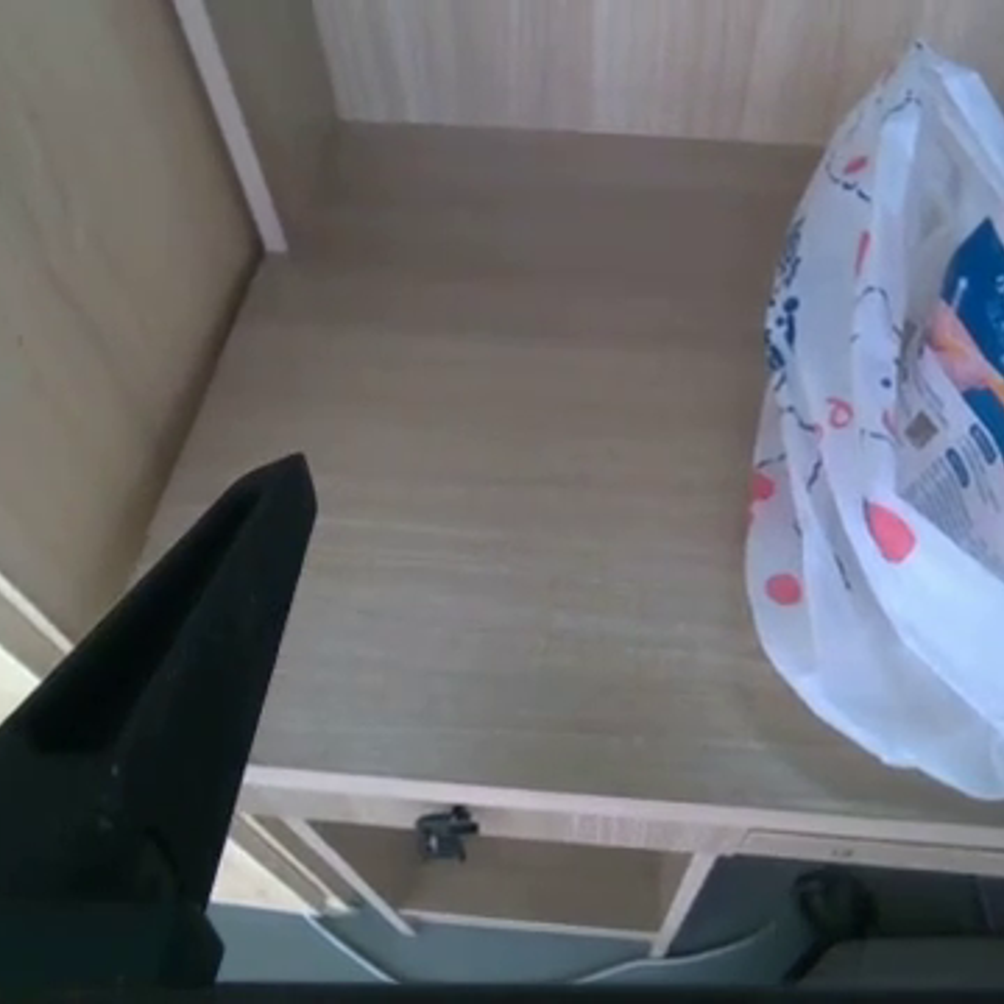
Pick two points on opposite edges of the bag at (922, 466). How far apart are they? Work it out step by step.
Real size ≈ 33.5 cm
Opposite edges: (897, 69), (942, 782)
Apparent size = sqrt((942 - 897)^2 + (782 - 69)^2) = 714 px
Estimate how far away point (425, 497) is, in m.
0.48
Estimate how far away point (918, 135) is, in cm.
43.0
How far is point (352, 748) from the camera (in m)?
0.41
